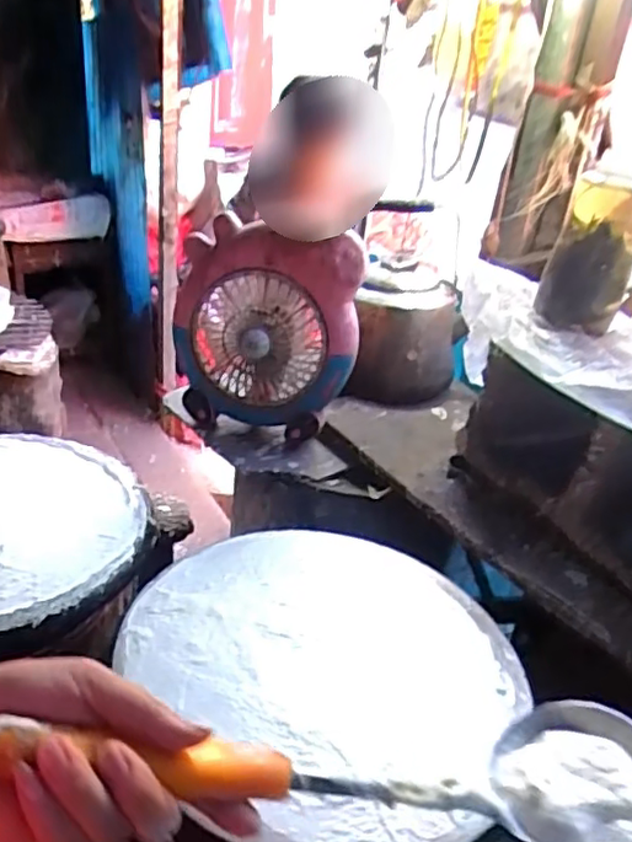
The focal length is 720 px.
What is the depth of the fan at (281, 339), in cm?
98.3
